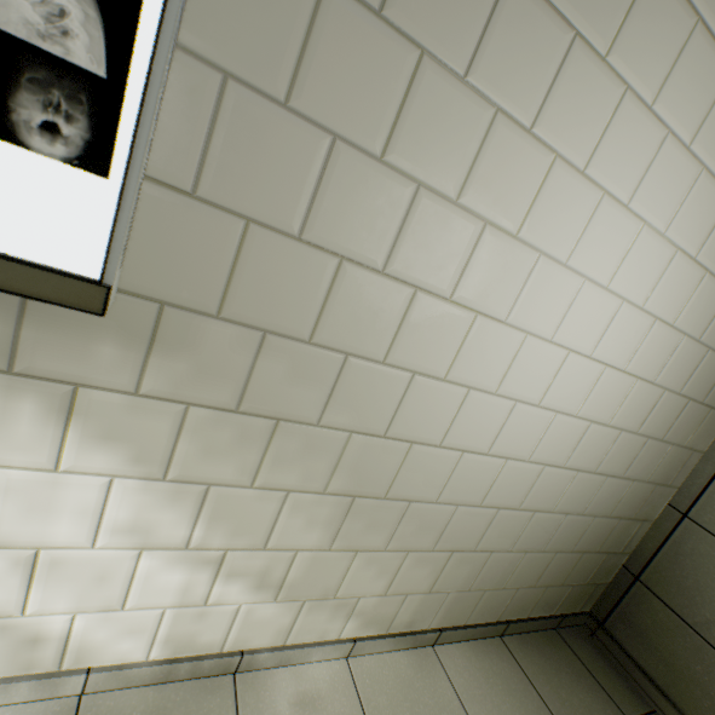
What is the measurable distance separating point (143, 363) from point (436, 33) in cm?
103

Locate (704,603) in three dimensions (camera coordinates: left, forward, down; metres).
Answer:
(-1.86, 2.10, 1.32)

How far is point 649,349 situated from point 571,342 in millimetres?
475

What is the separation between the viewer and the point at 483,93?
3.22 feet

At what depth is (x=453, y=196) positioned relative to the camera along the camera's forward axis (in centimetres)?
106

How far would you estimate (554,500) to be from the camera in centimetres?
187

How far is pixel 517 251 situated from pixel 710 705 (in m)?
2.59

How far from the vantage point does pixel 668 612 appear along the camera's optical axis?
2.22m

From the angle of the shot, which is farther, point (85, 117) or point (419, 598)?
point (419, 598)

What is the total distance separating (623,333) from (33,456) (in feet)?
6.51

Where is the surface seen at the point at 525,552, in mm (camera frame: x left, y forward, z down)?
(-847, 1966, 982)

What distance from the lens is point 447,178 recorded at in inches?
40.7

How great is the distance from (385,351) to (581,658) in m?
2.43

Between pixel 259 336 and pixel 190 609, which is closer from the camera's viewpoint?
pixel 259 336

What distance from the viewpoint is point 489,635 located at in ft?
7.03

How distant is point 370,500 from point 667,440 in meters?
1.69

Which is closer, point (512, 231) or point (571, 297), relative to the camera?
point (512, 231)

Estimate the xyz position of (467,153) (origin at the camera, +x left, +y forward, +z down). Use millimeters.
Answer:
(-291, 1028, -541)

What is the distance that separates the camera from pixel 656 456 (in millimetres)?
2065

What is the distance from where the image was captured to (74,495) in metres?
1.00

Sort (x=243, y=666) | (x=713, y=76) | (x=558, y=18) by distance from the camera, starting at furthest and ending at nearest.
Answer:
(x=243, y=666), (x=713, y=76), (x=558, y=18)

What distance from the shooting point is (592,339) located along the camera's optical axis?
4.94ft

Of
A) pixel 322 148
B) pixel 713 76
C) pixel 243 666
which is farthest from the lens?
pixel 243 666
